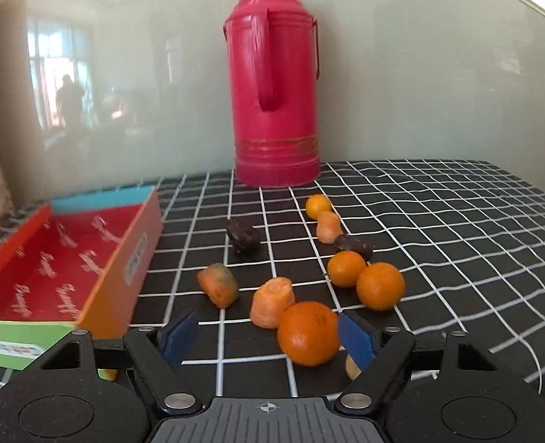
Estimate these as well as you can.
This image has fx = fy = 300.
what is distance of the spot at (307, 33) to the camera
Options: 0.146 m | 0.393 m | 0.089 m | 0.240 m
0.393 m
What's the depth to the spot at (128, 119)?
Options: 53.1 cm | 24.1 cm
53.1 cm
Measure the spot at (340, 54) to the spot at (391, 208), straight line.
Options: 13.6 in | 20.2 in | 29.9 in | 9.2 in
13.6 in
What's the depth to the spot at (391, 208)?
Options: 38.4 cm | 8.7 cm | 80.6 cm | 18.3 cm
38.4 cm
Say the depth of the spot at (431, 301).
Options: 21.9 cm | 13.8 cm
21.9 cm
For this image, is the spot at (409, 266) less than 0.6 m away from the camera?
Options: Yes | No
Yes
